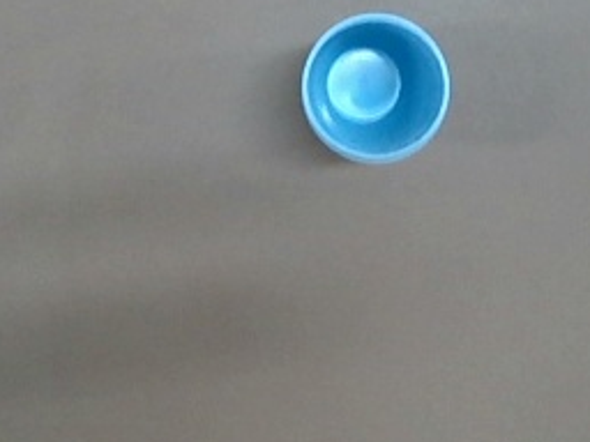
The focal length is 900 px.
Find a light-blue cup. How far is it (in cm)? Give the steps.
Position in the image: (376, 79)
Opposite edges: (376, 14), (376, 162)
Apparent span = 162 - 14 = 148 px
Actual span: about 8.8 cm
Distance from the camera = focal length * actual span / apparent span = 900 * 8.8 / 148 = 53.5 cm
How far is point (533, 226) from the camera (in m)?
0.588
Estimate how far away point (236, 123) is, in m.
0.586
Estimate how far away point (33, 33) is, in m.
0.584
